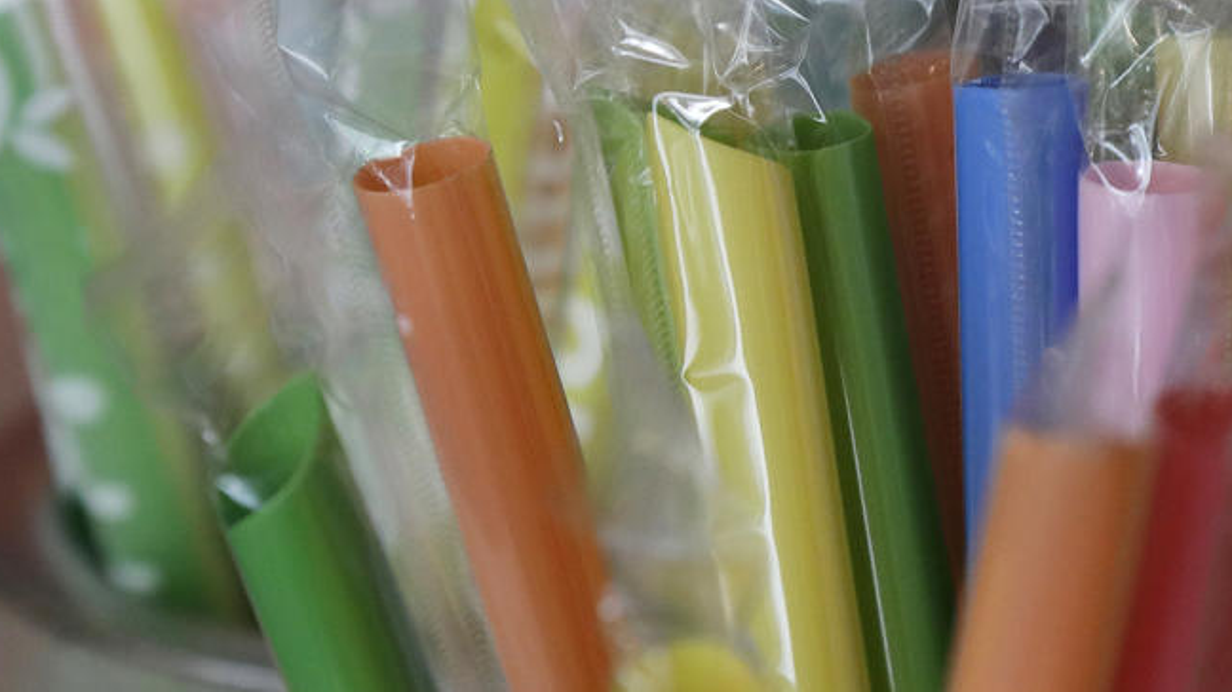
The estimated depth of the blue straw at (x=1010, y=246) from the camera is 20.2 centimeters.
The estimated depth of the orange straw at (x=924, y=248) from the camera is 22.7 centimeters.
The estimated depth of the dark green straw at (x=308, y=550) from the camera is 19.4 centimeters.
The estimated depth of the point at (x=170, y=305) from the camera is 21.9 centimeters.
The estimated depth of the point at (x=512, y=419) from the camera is 19.8 centimeters.
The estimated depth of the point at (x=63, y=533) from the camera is 26.6 centimeters.
